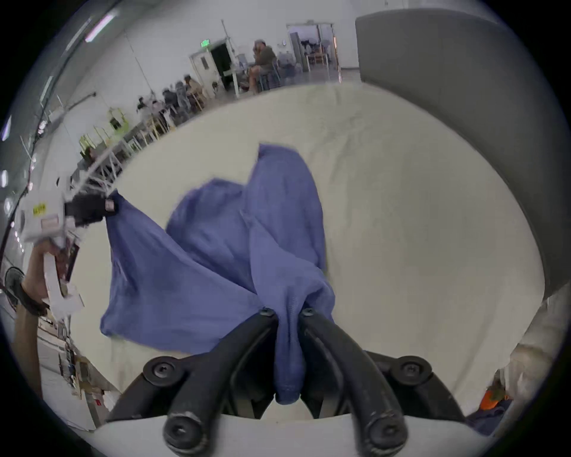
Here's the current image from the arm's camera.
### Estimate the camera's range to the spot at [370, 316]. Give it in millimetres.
The depth is 170 millimetres.

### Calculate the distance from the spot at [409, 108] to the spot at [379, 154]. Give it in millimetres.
They're about 469 millimetres apart.

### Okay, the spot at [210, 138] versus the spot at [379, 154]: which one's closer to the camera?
The spot at [379, 154] is closest.

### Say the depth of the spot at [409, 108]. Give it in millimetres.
The spot at [409, 108] sits about 451 millimetres away.

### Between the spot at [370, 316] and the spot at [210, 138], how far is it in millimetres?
Estimated: 723 millimetres.

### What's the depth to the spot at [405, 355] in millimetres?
Maybe 131 millimetres.

